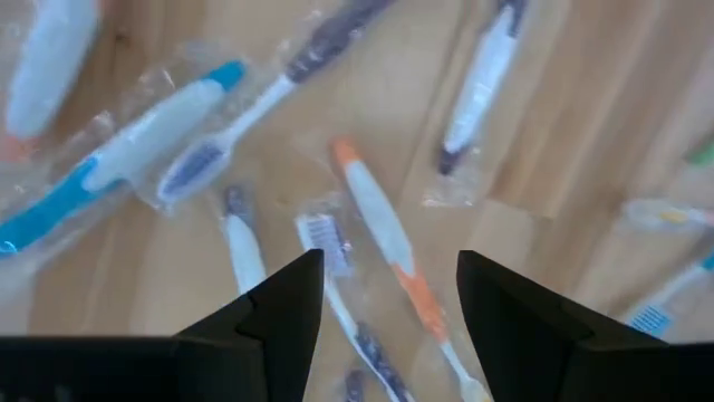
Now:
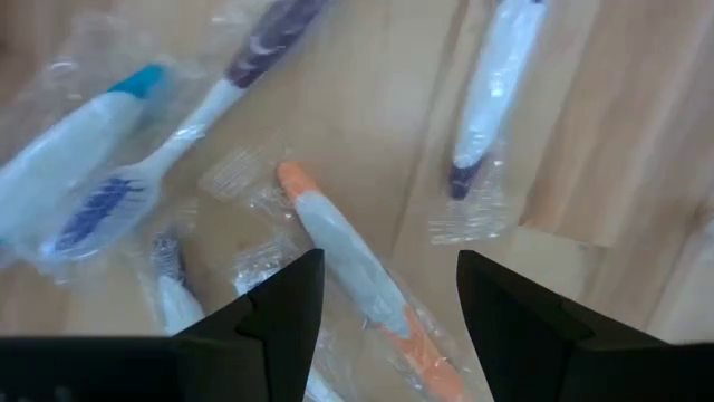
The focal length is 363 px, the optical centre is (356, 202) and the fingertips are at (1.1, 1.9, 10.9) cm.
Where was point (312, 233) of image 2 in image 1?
[355, 191]
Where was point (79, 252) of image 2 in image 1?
[177, 194]
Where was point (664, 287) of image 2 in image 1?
[591, 252]
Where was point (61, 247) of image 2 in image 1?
[166, 190]
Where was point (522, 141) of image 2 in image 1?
[495, 133]
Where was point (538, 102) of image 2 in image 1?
[507, 106]
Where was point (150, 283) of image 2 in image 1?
[222, 220]
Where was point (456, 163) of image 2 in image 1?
[446, 147]
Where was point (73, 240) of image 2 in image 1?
[173, 186]
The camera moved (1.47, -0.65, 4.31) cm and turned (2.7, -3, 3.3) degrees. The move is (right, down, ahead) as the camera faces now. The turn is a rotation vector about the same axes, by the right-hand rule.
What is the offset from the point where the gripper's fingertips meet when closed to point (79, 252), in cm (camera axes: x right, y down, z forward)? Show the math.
Match in image 1: (177, 194)
Lens distortion: small
Without the rotation = (177, 194) rotated by (-2.7, 3, -3.3) degrees = (200, 221)
Shift in x = 200 - 79 = 121 px
Pixels from centre = 200 - 356 = -156 px
Depth = (focal length * move right - pixels from centre * move ahead) / shift = (363 * 1.47 - (-156) * 4.31) / 121 = (533.61 - (-672.36)) / 121 = 1205.97 / 121 = 10.0 cm
Right of the camera = (x - centre x) * depth / focal length = (79 - 356) * 10.0 / 363 = -7.6 cm
Down from the camera = (y - centre y) * depth / focal length = (252 - 202) * 10.0 / 363 = 1.4 cm
Offset = (right, down, depth) - fingertips = (-7.6, 1.4, 10.0) - (1.1, 1.9, 10.9) = (-8.7, -0.5, -0.9) cm
Between the fingers? no
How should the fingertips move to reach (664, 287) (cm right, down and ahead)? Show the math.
Match in image 1: (591, 252)
Lens distortion: small
Without the rotation = (591, 252) rotated by (-2.7, 3, -3.3) degrees = (624, 257)
Shift in x = 624 - 664 = -40 px
Pixels from centre = 624 - 356 = 268 px
Depth = (focal length * move right - pixels from centre * move ahead) / shift = (363 * 1.47 - 268 * 4.31) / (-40) = (533.61 - 1155.08) / (-40) = -621.47 / (-40) = 15.5 cm
Right of the camera ~ 13.3 cm
Down from the camera ~ 3.7 cm
Offset = (right, down, depth) - fingertips = (13.3, 3.7, 15.5) - (1.1, 1.9, 10.9) = (12.2, 1.8, 4.6) cm
Between the fingers? no
